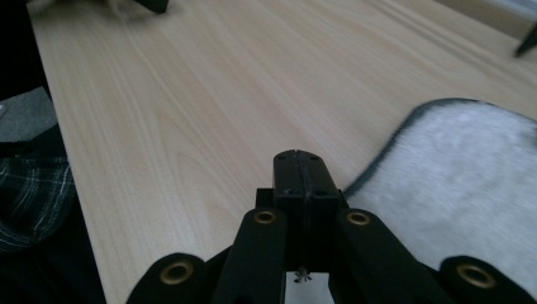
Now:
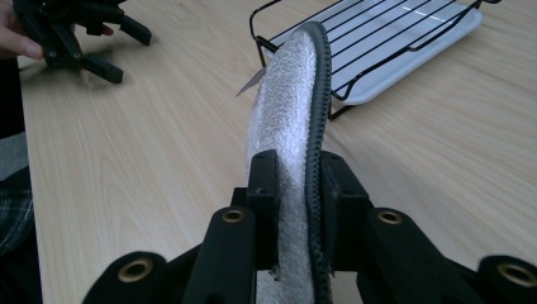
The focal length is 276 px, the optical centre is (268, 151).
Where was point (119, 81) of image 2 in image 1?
[163, 11]
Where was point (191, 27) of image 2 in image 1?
out of view
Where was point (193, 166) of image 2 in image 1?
[302, 127]
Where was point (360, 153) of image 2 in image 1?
out of view
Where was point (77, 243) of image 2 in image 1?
[148, 240]
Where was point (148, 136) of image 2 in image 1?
[222, 83]
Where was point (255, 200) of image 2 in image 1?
on the gripper
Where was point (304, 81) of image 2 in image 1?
out of view
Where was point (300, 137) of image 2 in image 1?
out of view
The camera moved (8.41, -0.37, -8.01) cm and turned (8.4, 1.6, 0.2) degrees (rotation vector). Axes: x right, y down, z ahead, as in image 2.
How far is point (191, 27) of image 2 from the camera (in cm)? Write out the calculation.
Match in image 1: out of view, so can't triangulate
Depth: about 40.3 cm
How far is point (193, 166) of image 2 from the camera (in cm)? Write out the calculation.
Match in image 1: (302, 127)
Lens distortion: small
With the camera's turn undone = (302, 127) rotated by (-8.4, -1.6, -0.2) degrees = (294, 167)
Disparity in x = 294 - 193 = 101 px
Pixels from centre = 294 - 268 = 26 px
Depth = (focal length * move right - pixels from centre * move ahead) / disparity = (276 * 8.41 - 26 * (-8.01)) / 101 = (2321.16 - (-208.26)) / 101 = 2529.42 / 101 = 25.0 cm
